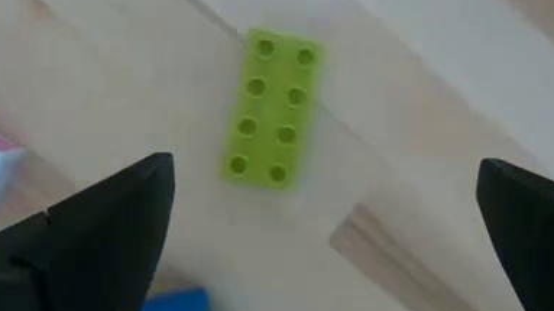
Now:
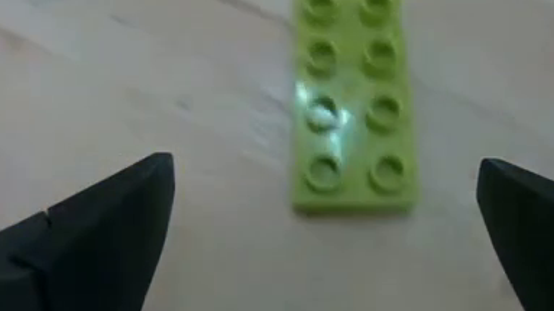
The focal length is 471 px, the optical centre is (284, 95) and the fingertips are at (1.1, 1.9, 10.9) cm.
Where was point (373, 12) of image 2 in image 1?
[300, 65]
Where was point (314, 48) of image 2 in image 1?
[252, 81]
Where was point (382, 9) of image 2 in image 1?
[307, 63]
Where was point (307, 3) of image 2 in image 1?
[256, 47]
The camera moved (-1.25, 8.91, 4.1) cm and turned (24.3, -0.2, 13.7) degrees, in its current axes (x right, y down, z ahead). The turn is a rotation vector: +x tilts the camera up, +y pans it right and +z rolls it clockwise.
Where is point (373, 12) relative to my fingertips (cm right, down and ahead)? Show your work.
Same point in image 1: (300, 65)
Lens distortion: small
Without the rotation = (300, 65) rotated by (-24.3, 0.2, -13.7) degrees = (320, 267)
Shift in y = 267 - 12 = 255 px
Pixels from centre = 267 - 95 = 172 px
Depth = (focal length × move down - pixels from centre × move ahead) / shift = (471 × 8.91 - 172 × 4.1) / 255 = (4196.61 - 705.2) / 255 = 3491.41 / 255 = 13.7 cm
Right of the camera = (x - centre x) × depth / focal length = (373 - 284) × 13.7 / 471 = 2.6 cm
Down from the camera = (y - centre y) × depth / focal length = (12 - 95) × 13.7 / 471 = -2.4 cm
From the fingertips = (right, down, depth) - fingertips = (2.6, -2.4, 13.7) - (1.1, 1.9, 10.9) = (1.5, -4.3, 2.8) cm
Between the fingers? no
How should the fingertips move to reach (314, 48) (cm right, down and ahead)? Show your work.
Same point in image 1: (252, 81)
Lens distortion: small
Without the rotation = (252, 81) rotated by (-24.3, 0.2, -13.7) degrees = (274, 298)
Shift in y = 298 - 48 = 250 px
Pixels from centre = 298 - 95 = 203 px
Depth = (focal length × move down - pixels from centre × move ahead) / shift = (471 × 8.91 - 203 × 4.1) / 250 = (4196.61 - 832.3) / 250 = 3364.31 / 250 = 13.5 cm
Right of the camera = (x - centre x) × depth / focal length = (314 - 284) × 13.5 / 471 = 0.9 cm
Down from the camera = (y - centre y) × depth / focal length = (48 - 95) × 13.5 / 471 = -1.3 cm
From the fingertips = (right, down, depth) - fingertips = (0.9, -1.3, 13.5) - (1.1, 1.9, 10.9) = (-0.2, -3.2, 2.6) cm
Between the fingers? no
